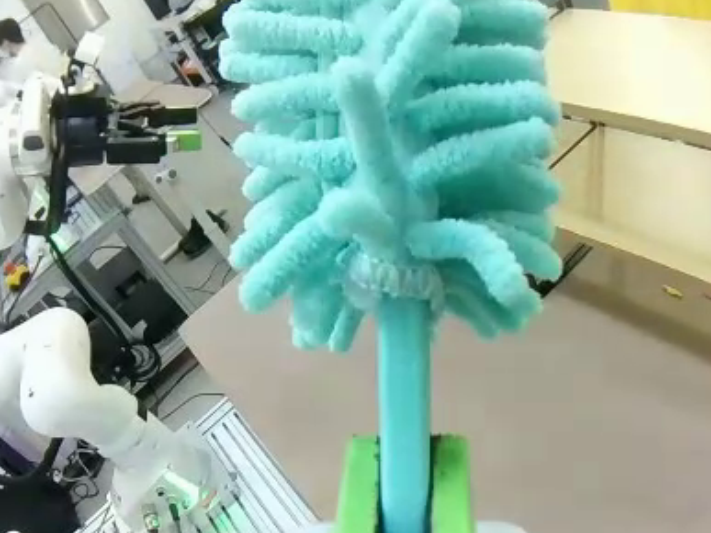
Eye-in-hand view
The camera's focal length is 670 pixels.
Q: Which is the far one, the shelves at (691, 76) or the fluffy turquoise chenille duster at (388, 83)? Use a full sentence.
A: Between the shelves at (691, 76) and the fluffy turquoise chenille duster at (388, 83), the object deeper in the scene is the shelves.
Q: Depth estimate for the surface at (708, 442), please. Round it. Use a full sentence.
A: Seen from the camera, the surface at (708, 442) lies at a depth of 0.63 meters.
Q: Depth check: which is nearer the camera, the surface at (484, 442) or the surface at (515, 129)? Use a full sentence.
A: In the depth comparison of the surface at (484, 442) and the surface at (515, 129), the closer one is the surface at (515, 129).
